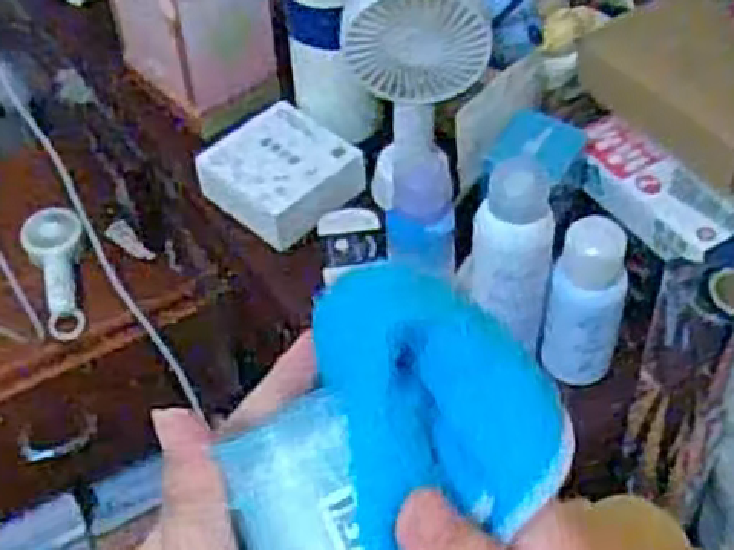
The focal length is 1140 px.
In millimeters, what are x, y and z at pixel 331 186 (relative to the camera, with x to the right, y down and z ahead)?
(-27, -69, 879)

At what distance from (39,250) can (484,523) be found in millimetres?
1000

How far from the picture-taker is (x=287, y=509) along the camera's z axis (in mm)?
275

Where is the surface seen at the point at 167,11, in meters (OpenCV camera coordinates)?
(-0.149, -0.198, 0.858)

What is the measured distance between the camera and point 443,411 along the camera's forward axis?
0.271 meters

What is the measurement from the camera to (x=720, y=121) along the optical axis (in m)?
0.814

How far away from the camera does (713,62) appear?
82.5cm

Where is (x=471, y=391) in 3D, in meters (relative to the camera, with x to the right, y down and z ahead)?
(0.025, 0.028, 0.272)

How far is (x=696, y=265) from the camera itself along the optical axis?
28.56 inches

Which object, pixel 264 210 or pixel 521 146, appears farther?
pixel 264 210

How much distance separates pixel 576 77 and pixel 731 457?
303 mm

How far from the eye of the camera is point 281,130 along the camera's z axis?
895mm

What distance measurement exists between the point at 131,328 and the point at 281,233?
39.2 cm

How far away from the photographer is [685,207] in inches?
29.60

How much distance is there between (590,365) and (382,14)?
274 mm

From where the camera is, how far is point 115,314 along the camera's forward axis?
3.908 ft

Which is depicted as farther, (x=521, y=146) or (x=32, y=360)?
(x=32, y=360)

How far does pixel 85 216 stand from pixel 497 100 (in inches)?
21.98

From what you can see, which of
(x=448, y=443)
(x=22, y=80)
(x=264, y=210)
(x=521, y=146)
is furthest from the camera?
(x=22, y=80)

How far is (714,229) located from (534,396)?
1.641 feet

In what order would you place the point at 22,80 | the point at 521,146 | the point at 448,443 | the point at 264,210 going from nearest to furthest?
the point at 448,443 → the point at 521,146 → the point at 264,210 → the point at 22,80

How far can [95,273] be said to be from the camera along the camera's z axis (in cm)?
118.8

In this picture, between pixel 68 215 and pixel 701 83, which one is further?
pixel 68 215
